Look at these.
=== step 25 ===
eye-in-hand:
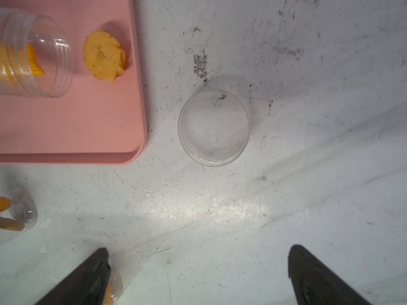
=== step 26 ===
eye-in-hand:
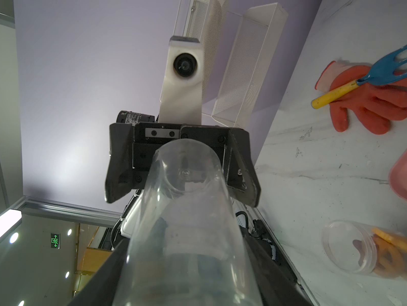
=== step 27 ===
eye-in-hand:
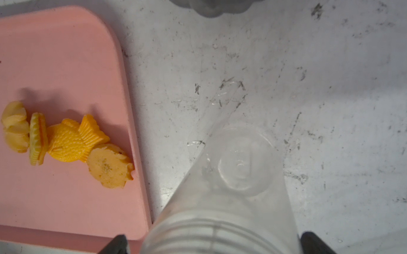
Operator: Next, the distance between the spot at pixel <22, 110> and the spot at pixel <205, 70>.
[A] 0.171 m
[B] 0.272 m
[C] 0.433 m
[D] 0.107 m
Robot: [A]
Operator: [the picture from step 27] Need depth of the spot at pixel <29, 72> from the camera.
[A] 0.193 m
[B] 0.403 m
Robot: [A]
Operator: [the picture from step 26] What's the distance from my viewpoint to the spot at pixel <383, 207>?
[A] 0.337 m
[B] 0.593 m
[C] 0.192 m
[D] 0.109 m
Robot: [A]
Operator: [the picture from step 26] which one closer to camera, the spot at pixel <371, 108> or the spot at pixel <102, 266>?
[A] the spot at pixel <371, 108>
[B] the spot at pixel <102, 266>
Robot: [B]
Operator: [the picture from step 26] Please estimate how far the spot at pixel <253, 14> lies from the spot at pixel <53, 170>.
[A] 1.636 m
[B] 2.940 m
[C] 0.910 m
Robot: [C]
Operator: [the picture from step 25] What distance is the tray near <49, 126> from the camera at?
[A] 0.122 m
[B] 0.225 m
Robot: [B]
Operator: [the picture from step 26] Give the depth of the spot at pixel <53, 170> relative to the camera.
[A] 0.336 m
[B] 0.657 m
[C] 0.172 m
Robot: [B]
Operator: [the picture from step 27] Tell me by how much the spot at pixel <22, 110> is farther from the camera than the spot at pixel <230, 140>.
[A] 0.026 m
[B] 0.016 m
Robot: [A]
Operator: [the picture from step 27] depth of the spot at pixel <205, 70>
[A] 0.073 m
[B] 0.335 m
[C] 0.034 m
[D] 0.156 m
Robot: [D]
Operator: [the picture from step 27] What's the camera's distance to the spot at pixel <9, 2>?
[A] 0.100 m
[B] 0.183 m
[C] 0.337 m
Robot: [B]
